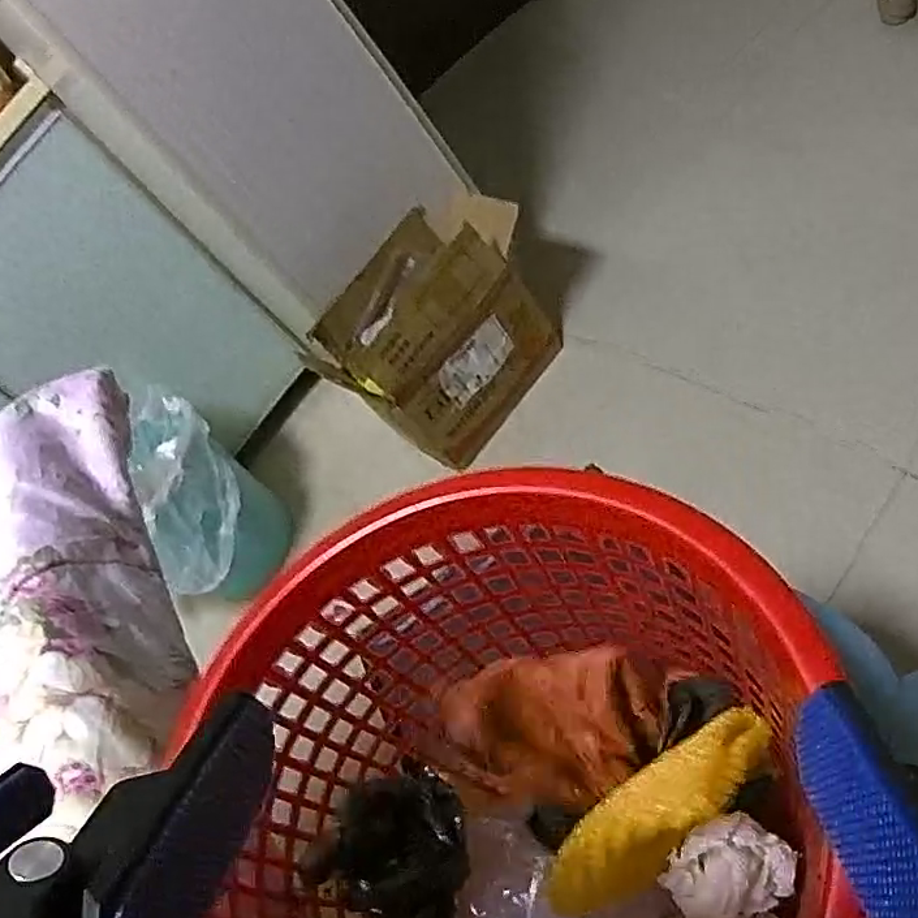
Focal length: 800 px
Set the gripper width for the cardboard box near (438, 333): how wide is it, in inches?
11.7 inches.

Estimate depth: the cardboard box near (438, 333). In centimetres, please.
105.3 centimetres.

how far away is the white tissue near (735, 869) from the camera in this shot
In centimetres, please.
23.8 centimetres.

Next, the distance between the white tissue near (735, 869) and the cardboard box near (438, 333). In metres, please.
0.903 metres.

